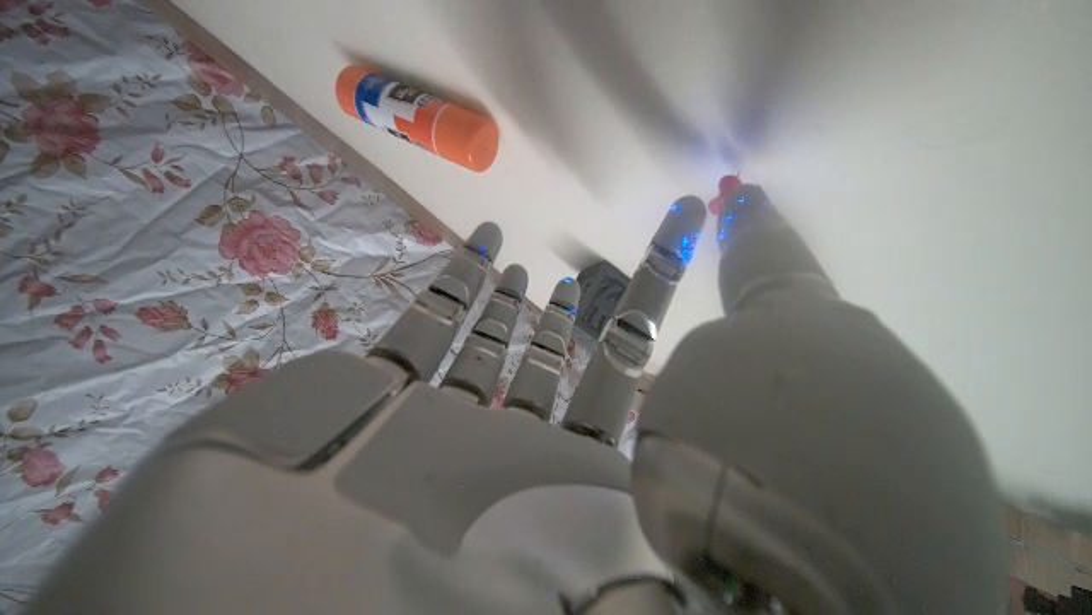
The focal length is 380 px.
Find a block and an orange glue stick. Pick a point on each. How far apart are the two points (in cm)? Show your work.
Block: pixel (598, 291), depth ~ 28.8 cm
Orange glue stick: pixel (418, 117), depth ~ 20.4 cm
Difference in the image plane ~ 13.2 cm
Depth difference = 28.8 - 20.4 = 8.4 cm
Total distance = sqrt(difference in the image plane**2 + depth difference**2) = sqrt(13.2**2 + 8.4**2) = 15.6 cm
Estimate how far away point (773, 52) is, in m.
0.106
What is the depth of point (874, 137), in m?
0.111
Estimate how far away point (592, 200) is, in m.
0.225
